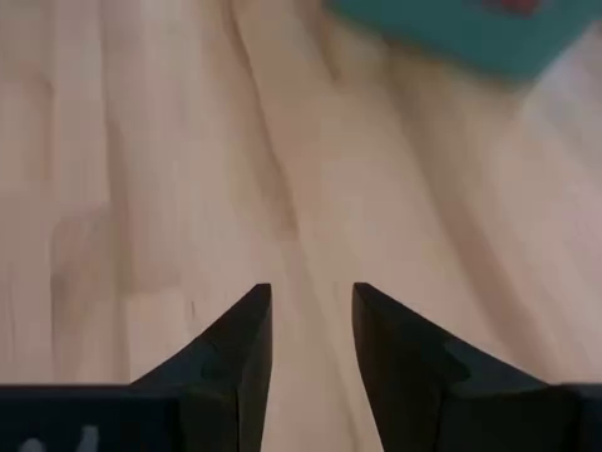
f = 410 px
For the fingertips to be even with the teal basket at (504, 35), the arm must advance 28.1 cm.
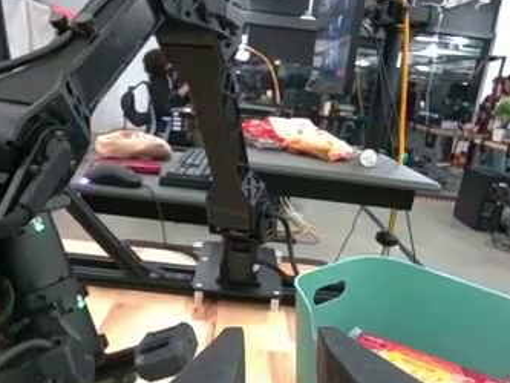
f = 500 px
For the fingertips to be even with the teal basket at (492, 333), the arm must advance 33.2 cm.
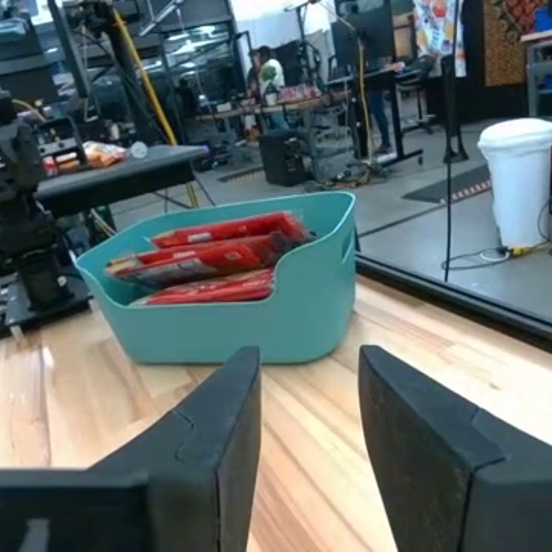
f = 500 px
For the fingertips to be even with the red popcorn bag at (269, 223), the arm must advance 40.2 cm.
